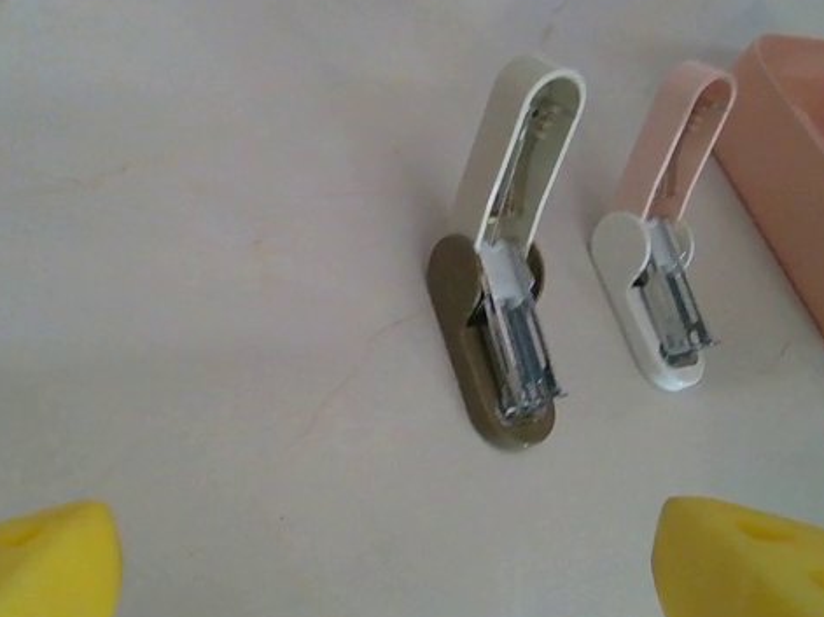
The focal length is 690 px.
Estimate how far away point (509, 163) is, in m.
0.196
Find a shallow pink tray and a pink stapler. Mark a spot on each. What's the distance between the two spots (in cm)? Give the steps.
Shallow pink tray: at (823, 156), depth ~ 29.1 cm
Pink stapler: at (644, 240), depth ~ 24.2 cm
Gap in the image plane ~ 10.4 cm
Depth gap = 29.1 - 24.2 = 4.9 cm
Straight-line distance = sqrt(gap in the image plane**2 + depth gap**2) = sqrt(10.4**2 + 4.9**2) = 11.5 cm
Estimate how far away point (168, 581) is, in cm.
15.0
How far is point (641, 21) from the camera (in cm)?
37.4
